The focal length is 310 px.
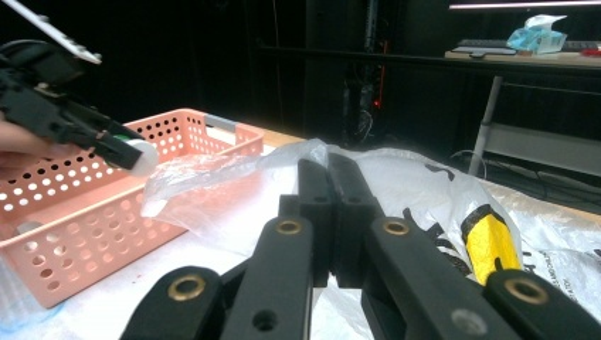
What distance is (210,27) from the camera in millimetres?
1339

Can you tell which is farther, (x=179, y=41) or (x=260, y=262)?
(x=179, y=41)

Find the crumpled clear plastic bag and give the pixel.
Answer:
(397,176)

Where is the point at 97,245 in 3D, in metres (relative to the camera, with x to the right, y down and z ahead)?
(-0.188, 0.071, 0.284)

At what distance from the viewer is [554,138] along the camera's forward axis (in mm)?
1350

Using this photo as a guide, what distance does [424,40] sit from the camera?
1.79 metres

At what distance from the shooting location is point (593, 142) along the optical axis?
4.176 feet

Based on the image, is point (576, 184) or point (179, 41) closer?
point (179, 41)

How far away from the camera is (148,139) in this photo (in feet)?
1.64

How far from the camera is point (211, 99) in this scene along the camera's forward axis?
150.1 cm

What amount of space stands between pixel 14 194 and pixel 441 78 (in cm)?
184.0

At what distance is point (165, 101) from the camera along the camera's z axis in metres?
1.25

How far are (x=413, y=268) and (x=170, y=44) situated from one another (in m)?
1.37

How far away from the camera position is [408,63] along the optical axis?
967mm

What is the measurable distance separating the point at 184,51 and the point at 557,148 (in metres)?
1.67

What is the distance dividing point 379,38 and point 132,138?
73.96 inches

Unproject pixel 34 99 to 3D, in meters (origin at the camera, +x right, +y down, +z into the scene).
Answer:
(-0.228, -0.060, 0.263)

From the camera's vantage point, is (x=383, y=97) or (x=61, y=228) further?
(x=383, y=97)
